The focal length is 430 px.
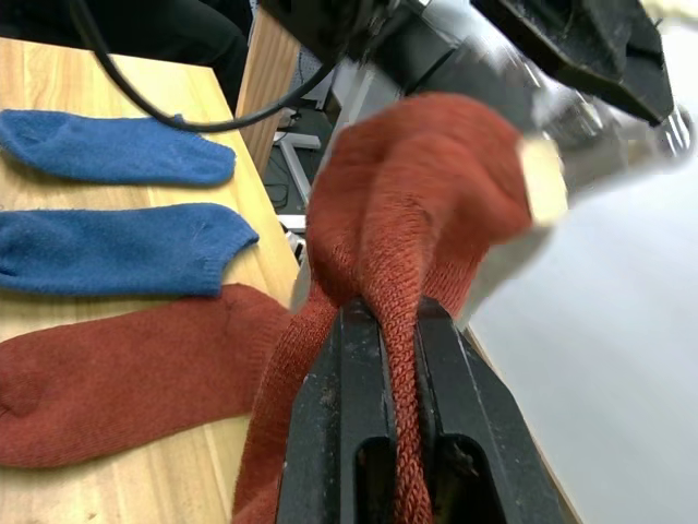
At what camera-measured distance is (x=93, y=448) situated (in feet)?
0.755

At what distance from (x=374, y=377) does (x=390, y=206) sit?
0.138 feet

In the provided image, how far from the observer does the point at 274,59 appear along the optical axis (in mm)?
434

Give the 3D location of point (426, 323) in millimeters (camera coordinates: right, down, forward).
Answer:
(14, 11, 77)

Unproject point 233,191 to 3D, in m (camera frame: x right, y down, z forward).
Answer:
(-0.112, -0.065, 0.411)

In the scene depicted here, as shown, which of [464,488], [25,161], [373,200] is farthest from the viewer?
[25,161]

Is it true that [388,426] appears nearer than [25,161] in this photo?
Yes

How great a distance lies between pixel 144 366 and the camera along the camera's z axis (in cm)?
27.0

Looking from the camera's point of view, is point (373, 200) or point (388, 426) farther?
point (373, 200)

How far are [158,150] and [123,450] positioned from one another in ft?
0.872

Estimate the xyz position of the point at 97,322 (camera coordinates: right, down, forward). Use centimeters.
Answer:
(-16.2, 4.0, 27.1)

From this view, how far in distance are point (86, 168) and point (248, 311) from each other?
0.601 feet

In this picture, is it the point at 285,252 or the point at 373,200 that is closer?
the point at 373,200

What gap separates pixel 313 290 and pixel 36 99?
0.412 meters

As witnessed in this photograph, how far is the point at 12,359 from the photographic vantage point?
0.765ft

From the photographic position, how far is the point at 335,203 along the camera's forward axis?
0.121 meters

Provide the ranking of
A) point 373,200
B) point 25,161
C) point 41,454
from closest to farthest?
point 373,200, point 41,454, point 25,161

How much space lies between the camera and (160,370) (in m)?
0.274

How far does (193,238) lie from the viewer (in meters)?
0.343

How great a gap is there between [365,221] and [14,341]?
24.6cm

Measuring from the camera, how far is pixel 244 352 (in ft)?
1.007

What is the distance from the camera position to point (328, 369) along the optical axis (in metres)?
0.070

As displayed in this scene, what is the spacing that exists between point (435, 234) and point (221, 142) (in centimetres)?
39.8
